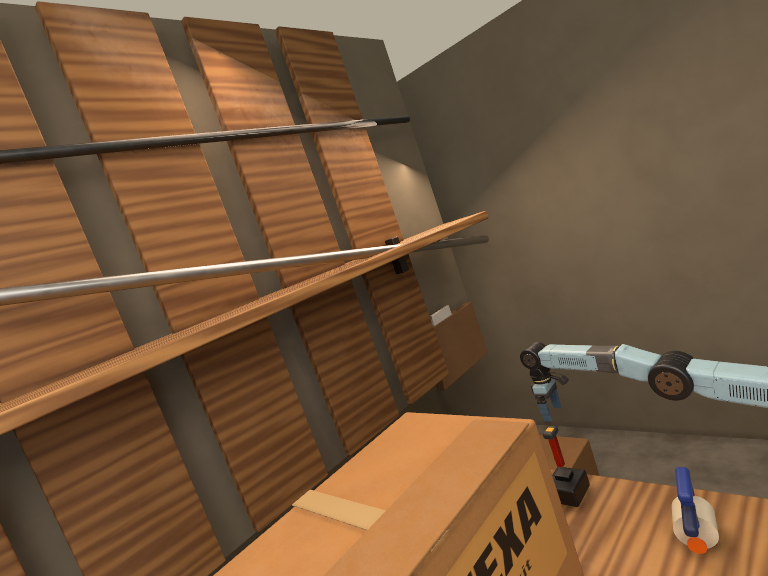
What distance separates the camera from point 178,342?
125.9 cm

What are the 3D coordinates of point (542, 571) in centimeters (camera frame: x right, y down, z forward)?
(36.4, 65.1, 104.9)

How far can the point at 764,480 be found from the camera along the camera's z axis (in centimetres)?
222.4

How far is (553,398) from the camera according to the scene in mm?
1720

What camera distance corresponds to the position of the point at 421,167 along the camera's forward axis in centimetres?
276.2

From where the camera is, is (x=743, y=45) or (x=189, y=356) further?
(x=743, y=45)

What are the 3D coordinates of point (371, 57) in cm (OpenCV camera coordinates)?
(-7.1, -130.8, 259.0)

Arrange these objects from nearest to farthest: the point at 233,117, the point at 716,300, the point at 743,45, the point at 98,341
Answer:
the point at 98,341
the point at 233,117
the point at 743,45
the point at 716,300

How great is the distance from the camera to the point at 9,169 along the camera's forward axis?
126.7 cm

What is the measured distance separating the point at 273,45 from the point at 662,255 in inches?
90.16

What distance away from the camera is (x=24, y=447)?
1201mm

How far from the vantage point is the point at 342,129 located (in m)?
2.19

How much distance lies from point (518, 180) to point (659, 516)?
209.1cm

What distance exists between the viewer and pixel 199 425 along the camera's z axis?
1.62 m

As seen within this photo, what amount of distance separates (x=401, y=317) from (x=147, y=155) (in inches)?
51.22

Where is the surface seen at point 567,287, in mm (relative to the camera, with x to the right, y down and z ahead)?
(1176, -3, 2924)

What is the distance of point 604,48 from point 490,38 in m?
0.67

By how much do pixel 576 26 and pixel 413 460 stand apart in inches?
95.61

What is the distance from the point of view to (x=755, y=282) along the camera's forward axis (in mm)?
2288

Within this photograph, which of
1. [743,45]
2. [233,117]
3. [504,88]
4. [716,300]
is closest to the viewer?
[233,117]

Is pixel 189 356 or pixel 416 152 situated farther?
pixel 416 152

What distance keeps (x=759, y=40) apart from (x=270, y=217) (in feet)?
7.41

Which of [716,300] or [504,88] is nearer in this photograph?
[716,300]
